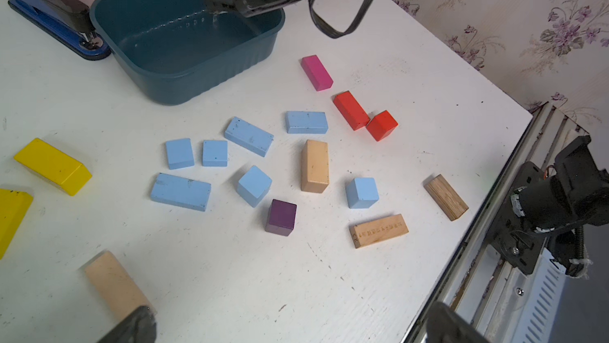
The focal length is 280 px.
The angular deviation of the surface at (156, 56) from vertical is 87°.
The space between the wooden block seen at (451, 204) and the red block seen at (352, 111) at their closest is 12.4 cm.
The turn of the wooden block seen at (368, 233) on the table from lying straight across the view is 17°.
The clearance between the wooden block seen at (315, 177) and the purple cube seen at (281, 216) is 3.6 cm.
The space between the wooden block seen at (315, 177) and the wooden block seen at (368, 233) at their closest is 5.6 cm.
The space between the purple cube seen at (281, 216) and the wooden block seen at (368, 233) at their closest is 7.8 cm.
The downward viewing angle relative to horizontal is 58°.
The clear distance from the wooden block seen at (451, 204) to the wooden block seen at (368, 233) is 7.4 cm.
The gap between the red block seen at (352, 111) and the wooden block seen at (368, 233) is 13.4 cm.
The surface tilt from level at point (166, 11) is 79°.
